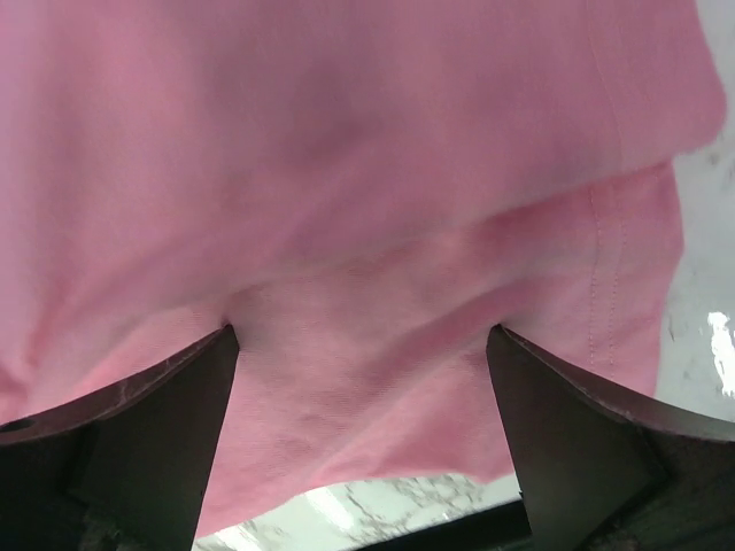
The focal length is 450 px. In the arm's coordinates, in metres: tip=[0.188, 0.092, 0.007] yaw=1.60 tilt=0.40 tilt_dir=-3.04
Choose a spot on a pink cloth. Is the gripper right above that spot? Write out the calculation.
Pink cloth: pixel (365, 183)
Going straight down, the gripper lands at: (359, 339)
Offset right in the picture ≈ 0.003 m
Offset up in the picture ≈ 0.053 m
Picture right, in the arm's axes = (cos(yaw), sin(yaw)) = (cos(1.60), sin(1.60)) = (-0.029, 1.000)
Picture up, in the arm's axes = (-sin(yaw), cos(yaw)) = (-1.000, -0.029)
Move = offset right × picture right + offset up × picture up = 0.003 × (-0.029, 1.000) + 0.053 × (-1.000, -0.029) = (-0.053, 0.001) m
New position = tip + move = (0.188, 0.092) + (-0.053, 0.001) = (0.135, 0.093) m
Length of the move = √((-0.053)² + 0.001²) = 0.053 m
Lined up (within 0.02 m)? 0.053 ≥ 0.02, so no
